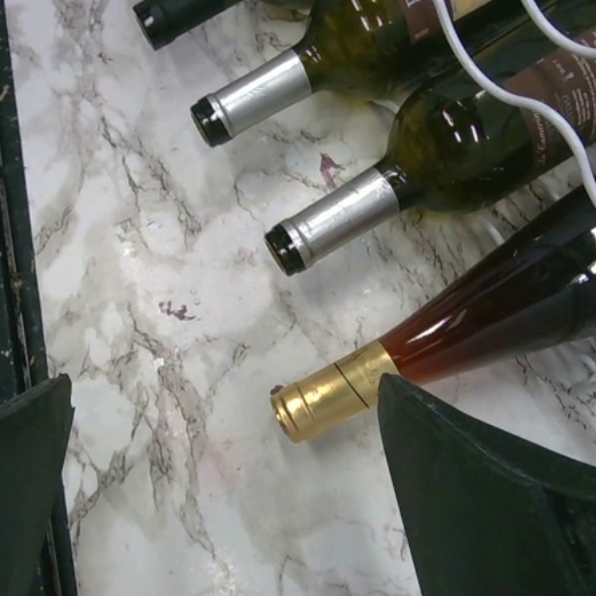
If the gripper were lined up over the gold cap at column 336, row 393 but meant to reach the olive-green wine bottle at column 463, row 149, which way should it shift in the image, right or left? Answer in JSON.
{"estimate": "right"}
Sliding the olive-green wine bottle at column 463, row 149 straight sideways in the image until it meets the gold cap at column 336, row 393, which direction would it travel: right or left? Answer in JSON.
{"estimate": "left"}
